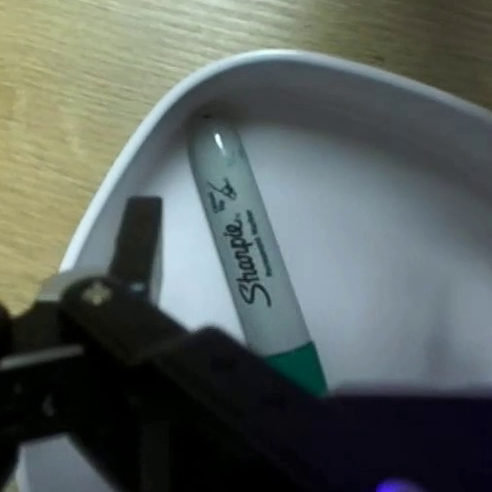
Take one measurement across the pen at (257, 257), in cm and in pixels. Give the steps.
True span ≈ 2.1 cm
Endpoints: (223, 270), (278, 250)
Span in the image = √((278 - 223)² + (270 - 250)²) = 59 px
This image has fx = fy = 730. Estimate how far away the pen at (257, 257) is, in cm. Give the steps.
Depth = focal length × true span / span in the image = 730 × 2.1 / 59 = 26.0 cm
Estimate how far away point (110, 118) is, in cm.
28.1
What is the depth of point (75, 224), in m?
0.282
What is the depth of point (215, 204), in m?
0.266
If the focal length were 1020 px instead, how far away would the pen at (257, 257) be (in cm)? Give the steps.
Depth = focal length × true span / span in the image = 1020 × 2.1 / 59 = 36.3 cm
